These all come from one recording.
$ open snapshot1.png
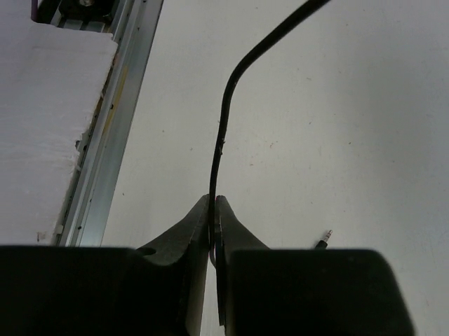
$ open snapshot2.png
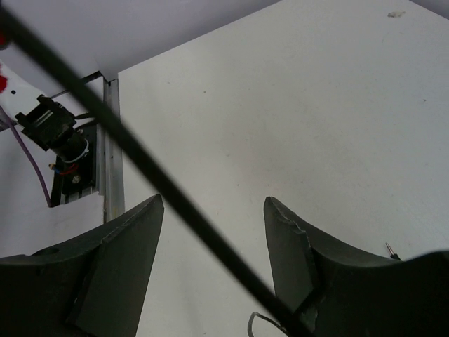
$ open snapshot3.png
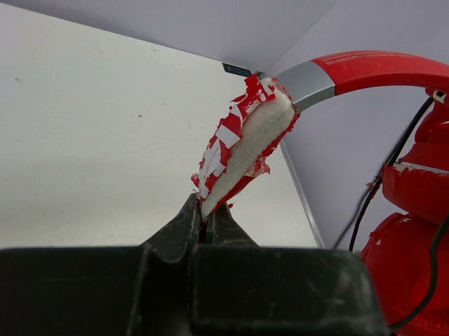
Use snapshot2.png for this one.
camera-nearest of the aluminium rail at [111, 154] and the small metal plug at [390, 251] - The small metal plug
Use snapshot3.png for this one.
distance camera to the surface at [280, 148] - 76.4 cm
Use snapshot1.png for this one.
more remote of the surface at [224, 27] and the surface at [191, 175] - The surface at [224, 27]
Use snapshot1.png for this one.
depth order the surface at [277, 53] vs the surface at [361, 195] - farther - The surface at [277, 53]
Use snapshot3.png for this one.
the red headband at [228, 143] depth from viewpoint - 10.1 cm
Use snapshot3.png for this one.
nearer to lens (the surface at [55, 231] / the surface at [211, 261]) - The surface at [211, 261]
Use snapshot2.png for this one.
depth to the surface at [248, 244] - 38.4 cm
